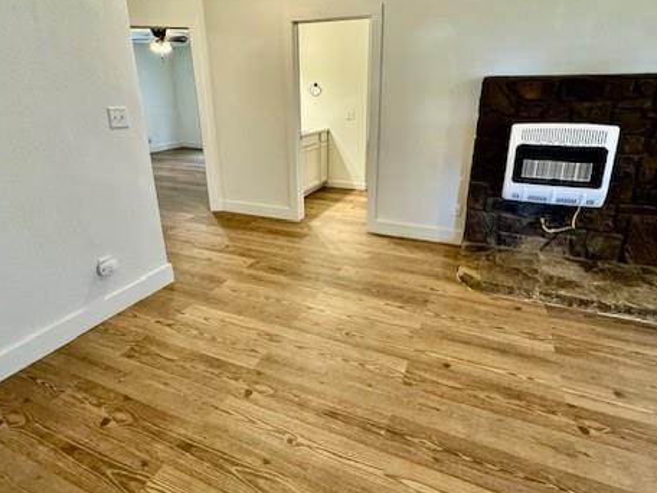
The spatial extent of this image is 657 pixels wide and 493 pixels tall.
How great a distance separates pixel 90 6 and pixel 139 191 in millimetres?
1003

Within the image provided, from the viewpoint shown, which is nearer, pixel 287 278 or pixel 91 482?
pixel 91 482

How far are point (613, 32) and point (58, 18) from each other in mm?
3272

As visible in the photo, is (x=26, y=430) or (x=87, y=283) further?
(x=87, y=283)

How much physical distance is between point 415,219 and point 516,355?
1609mm

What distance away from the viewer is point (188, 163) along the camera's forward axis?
22.2 ft

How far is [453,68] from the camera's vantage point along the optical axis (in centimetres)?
272

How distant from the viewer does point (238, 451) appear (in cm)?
145

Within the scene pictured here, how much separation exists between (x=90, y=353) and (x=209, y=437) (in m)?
0.94

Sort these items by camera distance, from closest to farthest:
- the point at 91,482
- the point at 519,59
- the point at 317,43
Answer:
1. the point at 91,482
2. the point at 519,59
3. the point at 317,43

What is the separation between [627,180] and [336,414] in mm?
2462

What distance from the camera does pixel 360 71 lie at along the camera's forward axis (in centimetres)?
453

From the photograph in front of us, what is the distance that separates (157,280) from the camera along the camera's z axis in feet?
8.27

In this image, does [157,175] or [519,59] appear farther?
[157,175]

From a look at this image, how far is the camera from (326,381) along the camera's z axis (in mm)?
1783

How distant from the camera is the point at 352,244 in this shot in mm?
3294

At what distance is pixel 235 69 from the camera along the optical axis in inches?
136

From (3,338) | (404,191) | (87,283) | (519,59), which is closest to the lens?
(3,338)

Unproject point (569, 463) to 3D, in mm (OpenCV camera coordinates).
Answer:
(893, 794, 1385)

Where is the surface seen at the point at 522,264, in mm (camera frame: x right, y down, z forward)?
(1435, 122, 2665)

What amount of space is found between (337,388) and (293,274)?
1.16 m

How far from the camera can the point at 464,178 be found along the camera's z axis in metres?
2.99

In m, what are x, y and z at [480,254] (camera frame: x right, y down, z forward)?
(1.21, 0.05, 2.86)
